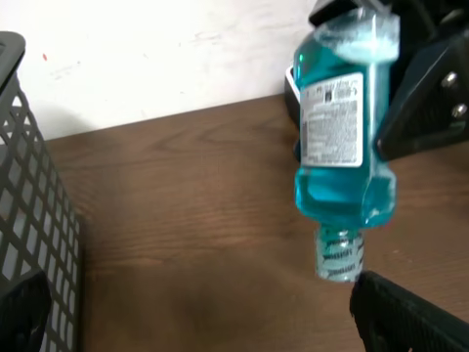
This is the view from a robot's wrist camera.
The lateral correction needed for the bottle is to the right.
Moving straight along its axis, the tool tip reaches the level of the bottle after 124mm.
